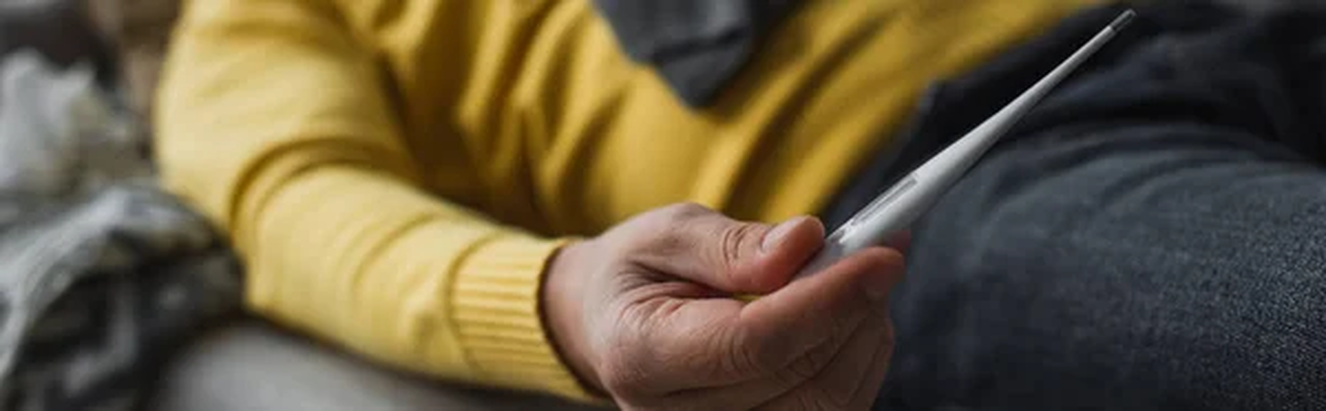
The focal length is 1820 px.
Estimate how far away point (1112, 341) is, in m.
0.642
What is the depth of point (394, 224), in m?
0.728
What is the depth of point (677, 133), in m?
0.745
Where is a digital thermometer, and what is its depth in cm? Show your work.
Position in the image: (944, 166)
Edges: (798, 277), (1130, 16)
Span in pixels = √((1130 - 798)² + (277 - 16)²) = 422 px
True span ≈ 11.8 cm
Distance = focal length × true span / span in pixels = 1820 × 11.8 / 422 = 50.9 cm
